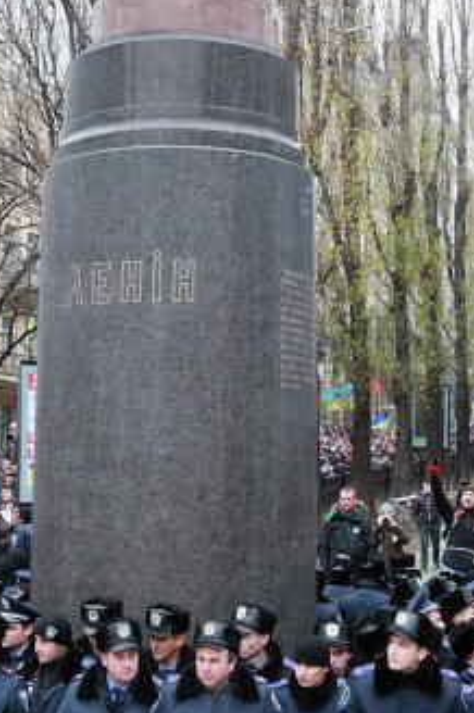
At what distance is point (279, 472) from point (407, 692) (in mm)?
1894

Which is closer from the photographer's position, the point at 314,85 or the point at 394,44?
the point at 314,85

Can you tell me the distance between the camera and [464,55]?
32271mm

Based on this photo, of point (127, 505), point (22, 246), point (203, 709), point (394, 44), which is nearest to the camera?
point (203, 709)

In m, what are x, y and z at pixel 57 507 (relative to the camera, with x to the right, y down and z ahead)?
(-1.00, 0.84, 7.10)

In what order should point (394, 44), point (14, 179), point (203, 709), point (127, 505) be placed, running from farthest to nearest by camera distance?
point (14, 179) → point (394, 44) → point (127, 505) → point (203, 709)

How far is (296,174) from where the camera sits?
7.59m

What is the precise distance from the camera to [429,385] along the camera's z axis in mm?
29625

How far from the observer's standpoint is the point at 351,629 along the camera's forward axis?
7438mm

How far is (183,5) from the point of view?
7843 mm

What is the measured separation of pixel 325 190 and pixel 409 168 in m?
4.67

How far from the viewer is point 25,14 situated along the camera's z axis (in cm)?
2006

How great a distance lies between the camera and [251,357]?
23.1ft

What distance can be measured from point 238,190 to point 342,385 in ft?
60.6

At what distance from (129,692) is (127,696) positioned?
2 centimetres

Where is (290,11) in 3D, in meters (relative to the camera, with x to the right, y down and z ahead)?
(0.85, -5.49, 20.31)

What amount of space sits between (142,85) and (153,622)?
10.8ft

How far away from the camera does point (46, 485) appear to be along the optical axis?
722 cm

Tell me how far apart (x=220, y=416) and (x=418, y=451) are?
83.8 ft

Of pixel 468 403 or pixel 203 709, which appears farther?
pixel 468 403

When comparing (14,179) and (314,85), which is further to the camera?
(14,179)

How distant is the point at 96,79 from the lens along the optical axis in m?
7.73

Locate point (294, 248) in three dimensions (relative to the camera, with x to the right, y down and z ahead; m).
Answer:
(0.34, -0.63, 7.49)
